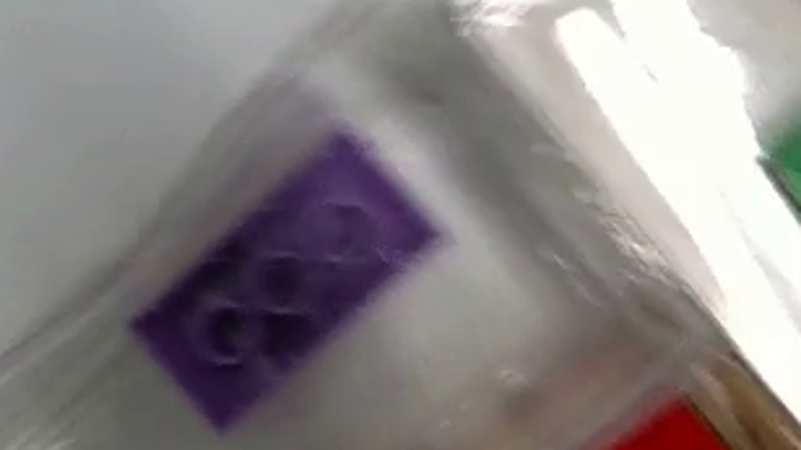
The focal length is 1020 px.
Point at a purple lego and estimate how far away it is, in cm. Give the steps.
Pixel: (336, 232)
Edge pixels: (176, 380), (390, 183)
Apparent size = sqrt((390 - 176)**2 + (380 - 183)**2) = 291 px
Physical size ~ 6.2 cm
Distance = focal length * physical size / apparent size = 1020 * 6.2 / 291 = 21.7 cm
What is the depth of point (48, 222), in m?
0.240
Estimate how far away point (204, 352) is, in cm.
21.9
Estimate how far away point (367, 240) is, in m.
0.211
